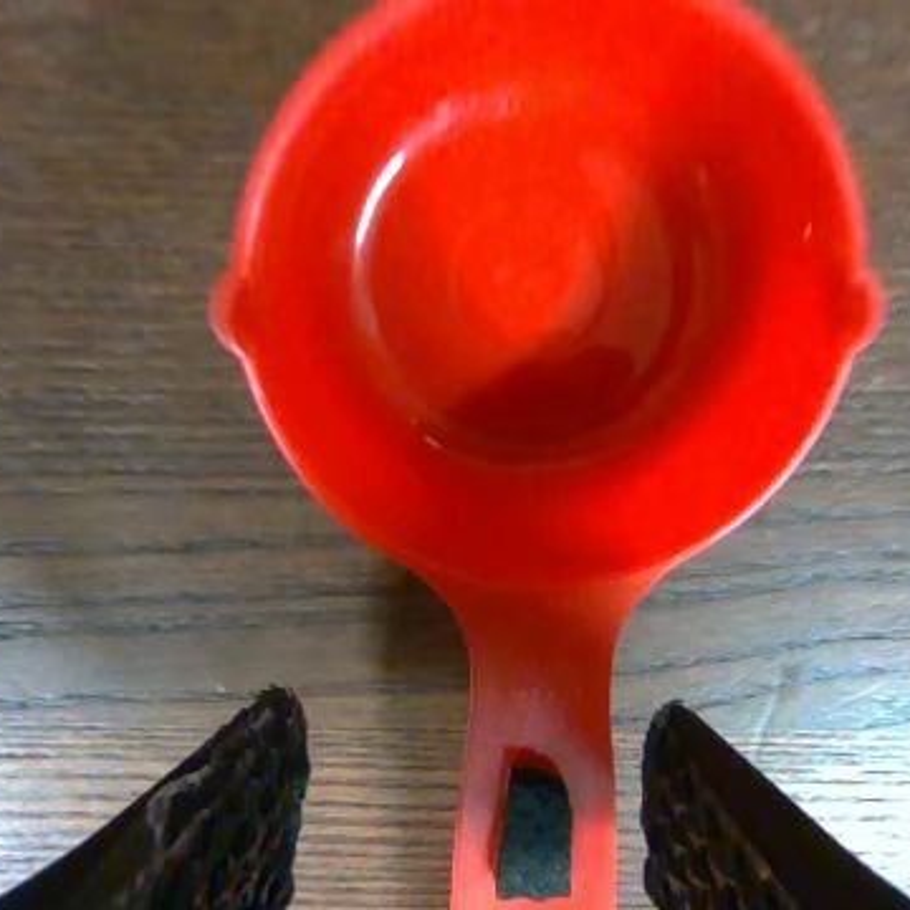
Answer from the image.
- remaining stroke from fingertips to the scoop: 30 millimeters
- Vertical direction from the tool axis to the scoop in wrist view: up
- hand lateral shift for the scoop: right by 8 millimeters
